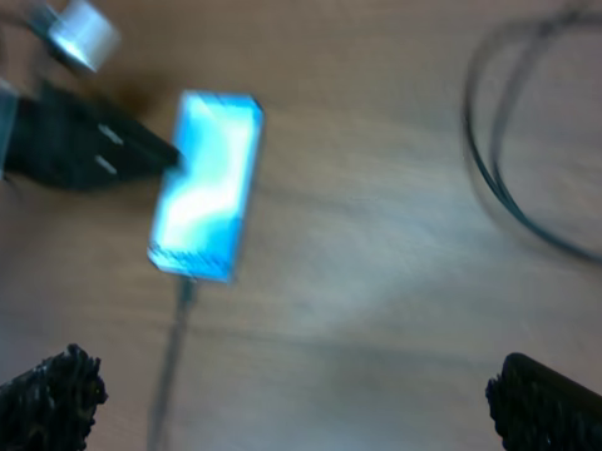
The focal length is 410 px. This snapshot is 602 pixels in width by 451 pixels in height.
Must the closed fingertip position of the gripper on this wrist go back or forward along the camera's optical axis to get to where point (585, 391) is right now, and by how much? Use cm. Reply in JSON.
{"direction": "back", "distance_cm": 2.3}

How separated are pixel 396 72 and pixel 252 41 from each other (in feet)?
0.44

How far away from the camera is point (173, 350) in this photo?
13.51 inches

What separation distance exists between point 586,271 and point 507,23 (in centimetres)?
20.8

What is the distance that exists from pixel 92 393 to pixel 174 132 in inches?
12.47

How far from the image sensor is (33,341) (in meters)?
0.37

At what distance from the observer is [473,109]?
1.070 ft

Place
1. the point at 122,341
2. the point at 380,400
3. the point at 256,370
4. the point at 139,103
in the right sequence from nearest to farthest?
the point at 380,400, the point at 256,370, the point at 122,341, the point at 139,103

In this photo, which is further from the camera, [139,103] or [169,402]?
[139,103]

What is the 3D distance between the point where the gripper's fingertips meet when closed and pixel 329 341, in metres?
0.23

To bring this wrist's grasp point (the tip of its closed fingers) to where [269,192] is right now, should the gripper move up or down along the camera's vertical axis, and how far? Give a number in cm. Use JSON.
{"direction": "up", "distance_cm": 6.3}

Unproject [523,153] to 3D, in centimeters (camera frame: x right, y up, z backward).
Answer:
(17.3, 5.6, -31.4)

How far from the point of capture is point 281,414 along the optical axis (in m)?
0.32

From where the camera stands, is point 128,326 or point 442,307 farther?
point 128,326

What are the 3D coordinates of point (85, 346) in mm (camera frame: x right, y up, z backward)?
(-190, -107, -359)

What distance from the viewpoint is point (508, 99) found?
1.057ft

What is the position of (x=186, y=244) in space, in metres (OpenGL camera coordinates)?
(-0.098, -0.017, -0.350)

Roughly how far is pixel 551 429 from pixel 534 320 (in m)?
0.25

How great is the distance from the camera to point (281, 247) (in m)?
0.34

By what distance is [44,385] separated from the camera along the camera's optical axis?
75mm

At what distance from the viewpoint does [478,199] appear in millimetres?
315

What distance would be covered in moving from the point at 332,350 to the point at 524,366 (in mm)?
244

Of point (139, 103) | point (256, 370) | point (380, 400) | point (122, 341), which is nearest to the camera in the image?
point (380, 400)

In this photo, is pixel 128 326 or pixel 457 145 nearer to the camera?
pixel 457 145

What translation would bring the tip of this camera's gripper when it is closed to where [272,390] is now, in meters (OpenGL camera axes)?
(-0.023, -0.096, -0.228)

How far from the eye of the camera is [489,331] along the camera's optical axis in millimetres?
300

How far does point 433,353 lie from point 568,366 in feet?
0.31
